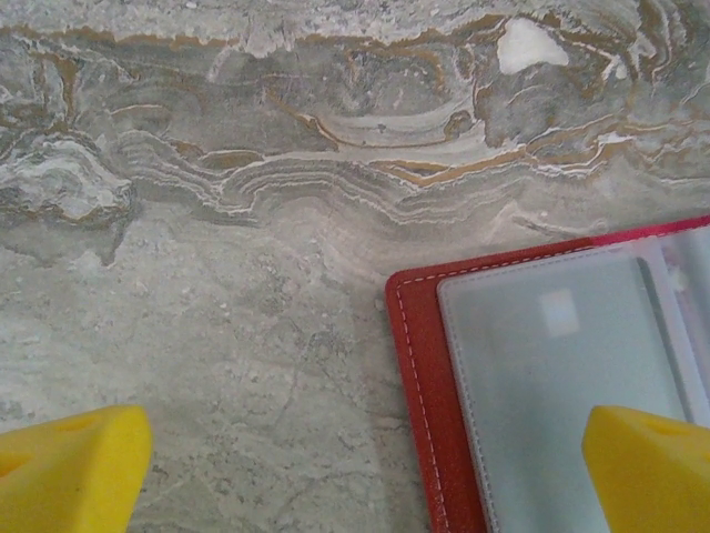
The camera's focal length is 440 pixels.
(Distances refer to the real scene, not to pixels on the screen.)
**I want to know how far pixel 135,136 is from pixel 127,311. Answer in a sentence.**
Taking depth into account, pixel 135,136 and pixel 127,311 are 2 inches apart.

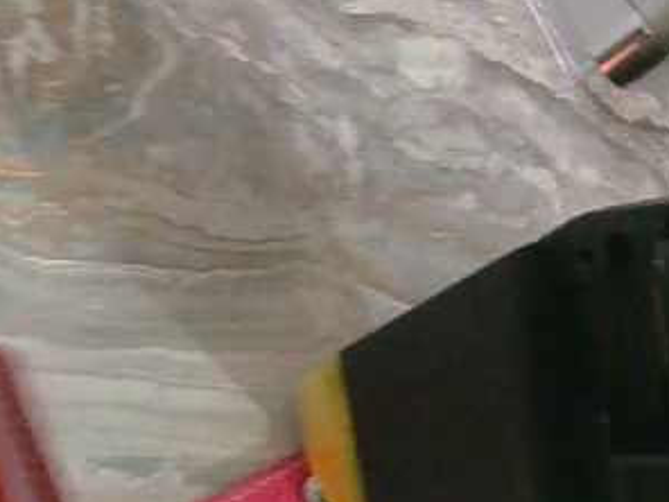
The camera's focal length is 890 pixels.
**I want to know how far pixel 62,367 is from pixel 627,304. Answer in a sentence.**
Taking depth into account, pixel 62,367 and pixel 627,304 are 4 inches apart.

